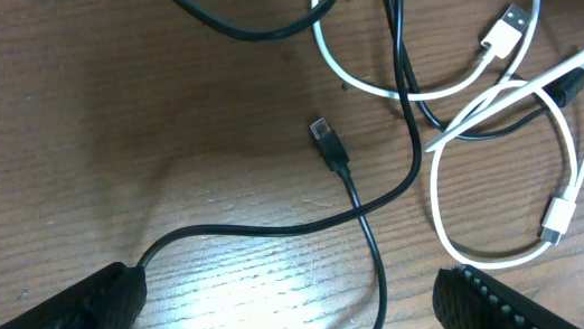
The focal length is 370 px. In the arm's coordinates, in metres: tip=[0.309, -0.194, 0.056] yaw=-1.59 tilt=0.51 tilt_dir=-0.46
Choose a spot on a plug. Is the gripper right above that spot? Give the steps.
Plug: at (502, 38)
Going straight down, the gripper lands at: (254, 233)
Offset right in the image ≈ 0.119 m
Offset up in the image ≈ 0.093 m
Image right, in the arm's axes = (cos(yaw), sin(yaw)) = (cos(-1.59), sin(-1.59)) = (-0.019, -1.000)
Image up, in the arm's axes = (-sin(yaw), cos(yaw)) = (1.000, -0.019)
Move = offset right × image right + offset up × image up = 0.119 × (-0.019, -1.000) + 0.093 × (1.000, -0.019) = (0.091, -0.121) m
New position = tip + move = (0.309, -0.194) + (0.091, -0.121) = (0.400, -0.315) m
Length of the move = √(0.091² + (-0.121)²) = 0.151 m
Lined up (within 0.02 m)? 0.151 ≥ 0.02, so no
